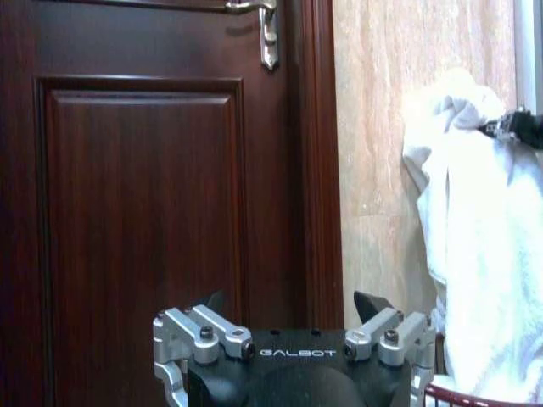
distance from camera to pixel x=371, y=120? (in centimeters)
62 cm
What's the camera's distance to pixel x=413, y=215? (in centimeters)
63 cm
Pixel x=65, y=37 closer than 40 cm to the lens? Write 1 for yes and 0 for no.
0
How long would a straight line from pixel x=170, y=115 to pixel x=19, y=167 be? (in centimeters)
32 cm
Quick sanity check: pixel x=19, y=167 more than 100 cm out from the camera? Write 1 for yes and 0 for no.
0
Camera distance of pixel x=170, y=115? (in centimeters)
65 cm
